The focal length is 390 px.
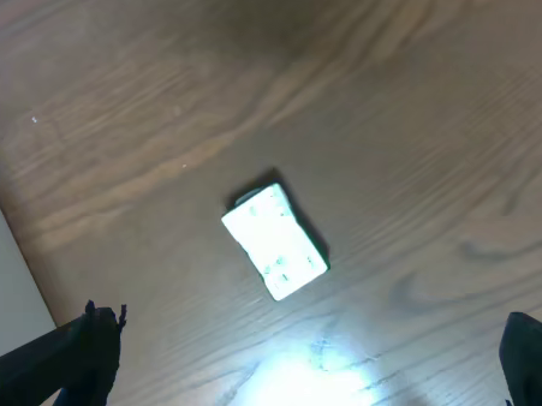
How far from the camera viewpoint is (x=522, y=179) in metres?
0.332

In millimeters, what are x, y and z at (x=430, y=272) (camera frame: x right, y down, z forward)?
(145, 63, 341)

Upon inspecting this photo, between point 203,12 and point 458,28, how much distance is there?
0.773 feet

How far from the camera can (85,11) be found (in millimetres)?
379

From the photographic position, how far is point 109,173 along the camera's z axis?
1.230ft

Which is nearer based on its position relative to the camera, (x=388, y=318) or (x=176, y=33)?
(x=388, y=318)

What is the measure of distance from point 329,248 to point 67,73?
0.293 m

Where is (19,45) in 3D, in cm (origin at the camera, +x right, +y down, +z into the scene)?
(-23.5, -14.9, 38.6)

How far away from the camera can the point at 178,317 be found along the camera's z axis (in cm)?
36.7

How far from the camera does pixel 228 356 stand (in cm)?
36.1

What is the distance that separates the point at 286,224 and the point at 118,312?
18.1 centimetres

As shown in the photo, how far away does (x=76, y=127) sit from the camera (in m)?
0.379

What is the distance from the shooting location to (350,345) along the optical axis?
1.144 ft

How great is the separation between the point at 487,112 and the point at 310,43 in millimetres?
173

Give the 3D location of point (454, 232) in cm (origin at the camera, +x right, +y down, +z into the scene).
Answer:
(16.7, 2.7, 33.9)

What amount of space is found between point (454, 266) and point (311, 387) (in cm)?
17.0

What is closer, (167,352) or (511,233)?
(511,233)

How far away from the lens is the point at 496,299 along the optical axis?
0.334 m

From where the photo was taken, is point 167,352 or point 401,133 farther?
point 167,352

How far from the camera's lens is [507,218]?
0.333m

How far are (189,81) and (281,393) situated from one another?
0.299m
